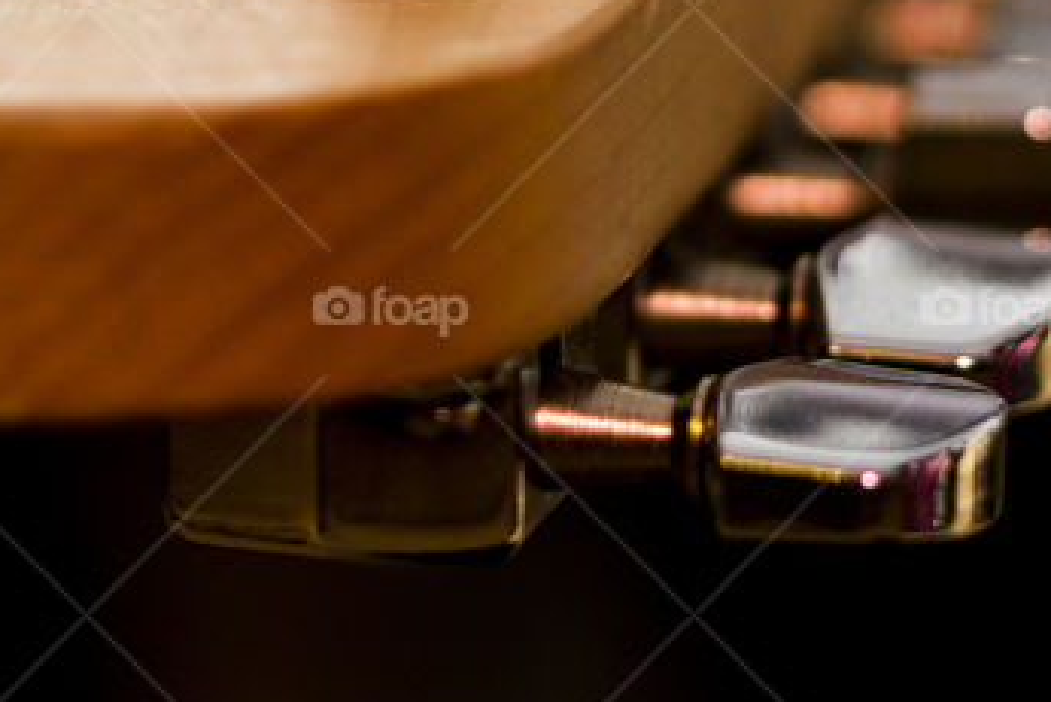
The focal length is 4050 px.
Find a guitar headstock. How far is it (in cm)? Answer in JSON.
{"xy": [156, 25], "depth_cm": 18.3}
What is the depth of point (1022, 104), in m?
0.226
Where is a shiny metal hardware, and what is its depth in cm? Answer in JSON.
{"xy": [599, 439], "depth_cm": 19.0}
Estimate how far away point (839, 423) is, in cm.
18.7
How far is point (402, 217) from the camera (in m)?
0.174
